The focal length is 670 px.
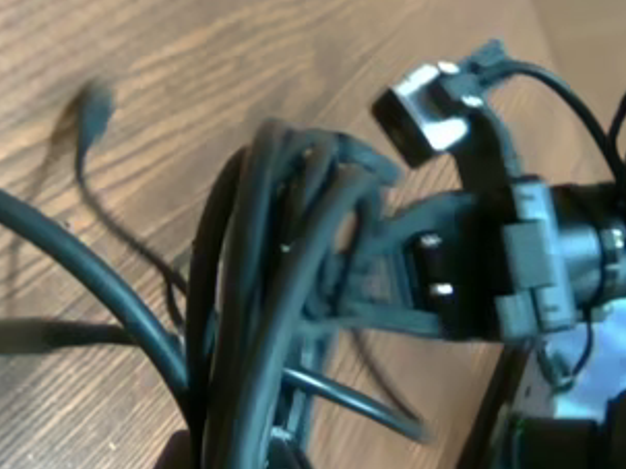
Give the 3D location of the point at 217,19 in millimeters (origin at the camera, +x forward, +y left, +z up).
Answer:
(379, 55, 123)

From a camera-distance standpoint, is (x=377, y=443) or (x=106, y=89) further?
(x=377, y=443)

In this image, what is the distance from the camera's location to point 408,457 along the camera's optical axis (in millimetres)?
465

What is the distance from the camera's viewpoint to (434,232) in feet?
0.98

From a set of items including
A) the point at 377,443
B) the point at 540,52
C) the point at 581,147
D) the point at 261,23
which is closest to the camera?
the point at 261,23

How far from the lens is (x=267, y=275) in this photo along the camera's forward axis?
0.09 m

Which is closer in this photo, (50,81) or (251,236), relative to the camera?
(251,236)

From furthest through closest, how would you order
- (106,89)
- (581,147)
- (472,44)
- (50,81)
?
(581,147) > (472,44) > (106,89) > (50,81)

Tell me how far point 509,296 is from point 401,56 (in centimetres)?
32.5

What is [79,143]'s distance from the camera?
0.29 m

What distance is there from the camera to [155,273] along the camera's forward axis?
0.31 metres

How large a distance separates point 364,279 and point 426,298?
0.094 ft

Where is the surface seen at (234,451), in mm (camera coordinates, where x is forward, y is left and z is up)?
(76, 9, -25)

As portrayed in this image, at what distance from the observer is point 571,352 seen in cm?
68.1

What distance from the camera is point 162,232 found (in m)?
0.32

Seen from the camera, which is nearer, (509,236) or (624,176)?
(509,236)

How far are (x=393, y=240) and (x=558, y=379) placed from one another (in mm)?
416

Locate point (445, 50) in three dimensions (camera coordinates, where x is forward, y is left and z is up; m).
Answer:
(0.633, -0.120, 0.170)

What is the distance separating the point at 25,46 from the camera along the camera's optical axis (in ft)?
0.90

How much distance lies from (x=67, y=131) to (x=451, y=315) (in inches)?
7.28

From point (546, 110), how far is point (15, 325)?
0.74 m

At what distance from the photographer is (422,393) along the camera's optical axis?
0.49m

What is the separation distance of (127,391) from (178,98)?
150 mm
